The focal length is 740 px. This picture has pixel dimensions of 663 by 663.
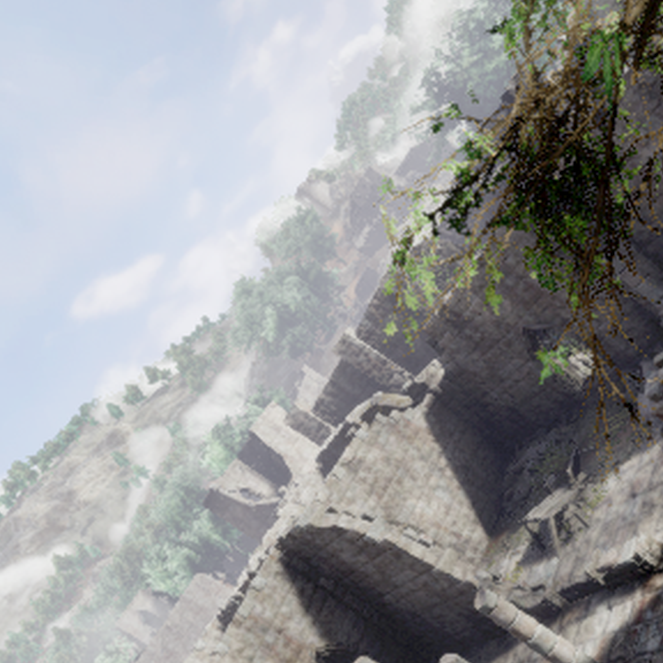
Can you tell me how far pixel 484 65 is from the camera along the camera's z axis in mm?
63148

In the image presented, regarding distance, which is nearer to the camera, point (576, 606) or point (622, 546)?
point (622, 546)

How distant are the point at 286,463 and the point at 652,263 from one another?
28.4 meters

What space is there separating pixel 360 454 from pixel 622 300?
34.0 ft

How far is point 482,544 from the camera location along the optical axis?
2690cm

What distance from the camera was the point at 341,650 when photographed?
74.4ft

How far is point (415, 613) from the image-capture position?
2211 cm

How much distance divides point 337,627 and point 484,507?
8089mm

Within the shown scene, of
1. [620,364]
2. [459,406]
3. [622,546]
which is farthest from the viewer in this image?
[459,406]

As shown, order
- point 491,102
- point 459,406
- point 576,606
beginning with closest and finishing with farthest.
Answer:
point 576,606
point 459,406
point 491,102

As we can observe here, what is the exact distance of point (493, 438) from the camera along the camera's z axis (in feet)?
96.9

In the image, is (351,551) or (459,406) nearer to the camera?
(351,551)

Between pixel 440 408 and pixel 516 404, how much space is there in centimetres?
310

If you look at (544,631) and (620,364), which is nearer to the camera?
(544,631)

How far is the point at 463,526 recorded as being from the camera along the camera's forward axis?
1066 inches

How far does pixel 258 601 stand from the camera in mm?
22742

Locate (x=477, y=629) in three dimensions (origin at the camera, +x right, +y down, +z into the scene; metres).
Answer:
(4.47, 9.05, 21.03)

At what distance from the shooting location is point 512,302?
83.5 feet

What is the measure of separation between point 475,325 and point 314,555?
10036 millimetres

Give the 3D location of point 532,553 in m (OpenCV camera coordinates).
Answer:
(6.56, 7.21, 22.88)

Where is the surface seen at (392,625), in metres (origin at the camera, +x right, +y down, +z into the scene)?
(2.06, 9.89, 23.39)

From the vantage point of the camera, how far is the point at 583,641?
16.4 m

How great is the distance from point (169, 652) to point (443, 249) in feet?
158
